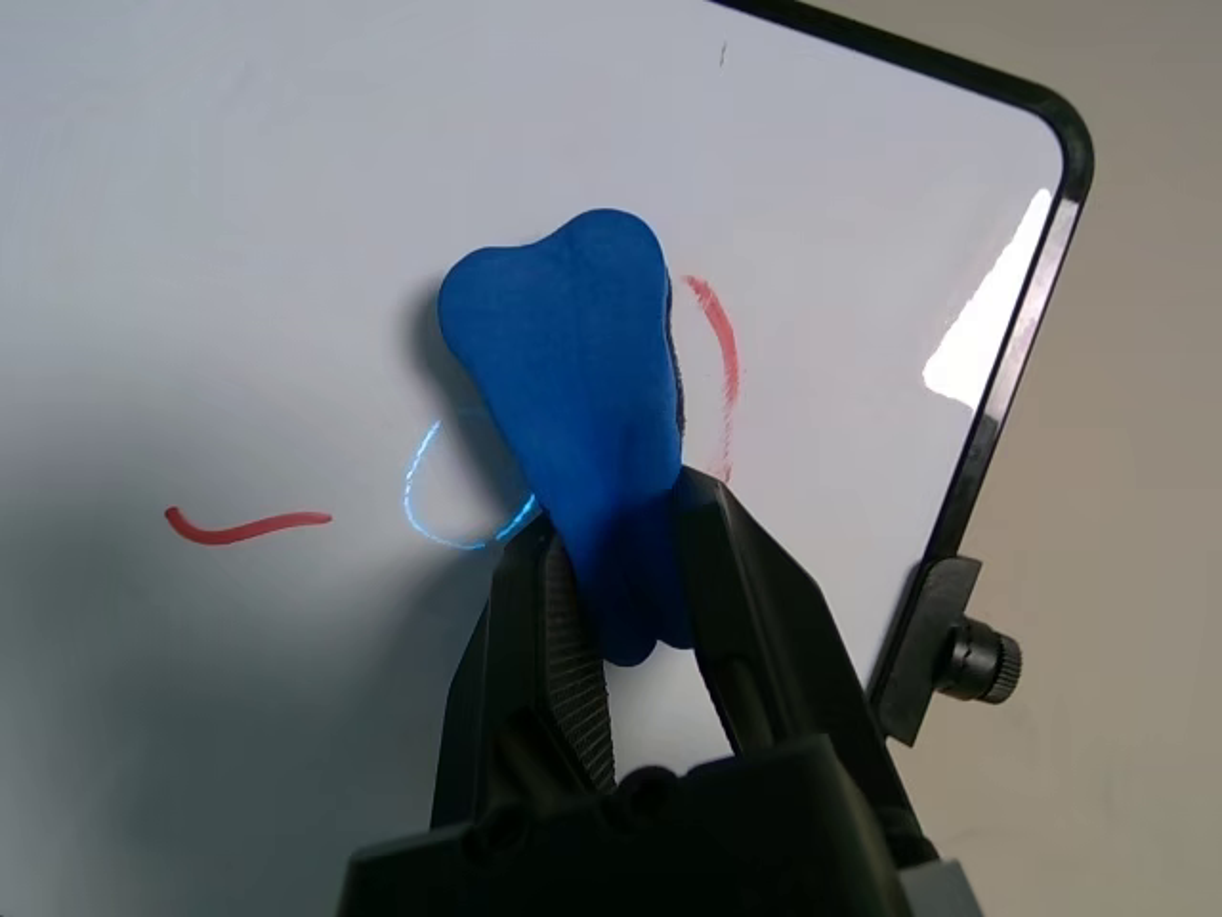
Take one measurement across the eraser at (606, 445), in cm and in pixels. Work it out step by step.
True size: about 7.6 cm
Endpoints: (534, 242), (677, 645)
Size in pixels = sqrt((677 - 534)^2 + (645 - 242)^2) = 428 px
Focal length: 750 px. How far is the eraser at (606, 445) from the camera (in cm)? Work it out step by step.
Distance from the camera = focal length * true size / size in pixels = 750 * 7.6 / 428 = 13.3 cm
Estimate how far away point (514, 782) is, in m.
0.09
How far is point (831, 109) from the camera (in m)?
0.16
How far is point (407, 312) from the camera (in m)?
0.16
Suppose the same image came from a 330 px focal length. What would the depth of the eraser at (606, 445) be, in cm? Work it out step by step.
Distance from the camera = focal length * true size / size in pixels = 330 * 7.6 / 428 = 5.9 cm
